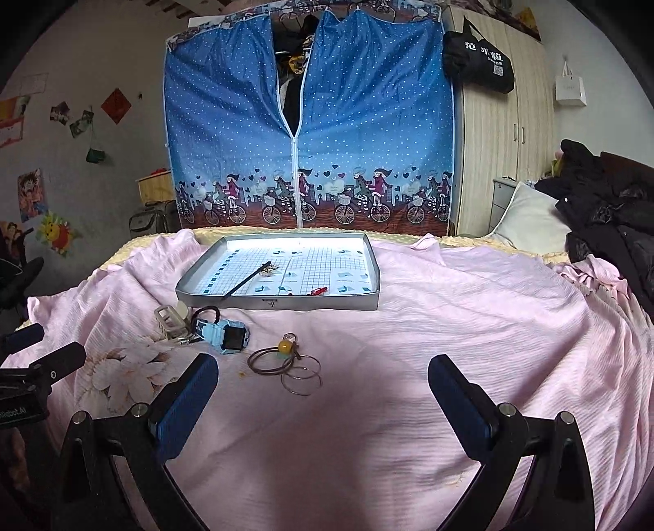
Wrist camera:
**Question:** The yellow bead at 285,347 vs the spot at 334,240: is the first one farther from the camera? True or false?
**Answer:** false

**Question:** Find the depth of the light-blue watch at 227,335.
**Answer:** 29.0 centimeters

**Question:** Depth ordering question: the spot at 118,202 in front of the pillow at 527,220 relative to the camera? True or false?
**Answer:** false

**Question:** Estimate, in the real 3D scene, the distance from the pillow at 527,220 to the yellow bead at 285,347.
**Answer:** 88.0 centimeters

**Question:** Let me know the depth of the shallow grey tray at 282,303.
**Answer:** 37.3 centimeters

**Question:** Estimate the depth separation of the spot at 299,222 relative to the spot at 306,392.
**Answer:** 98.5 centimeters

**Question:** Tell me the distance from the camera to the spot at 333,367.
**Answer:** 27.5 centimeters

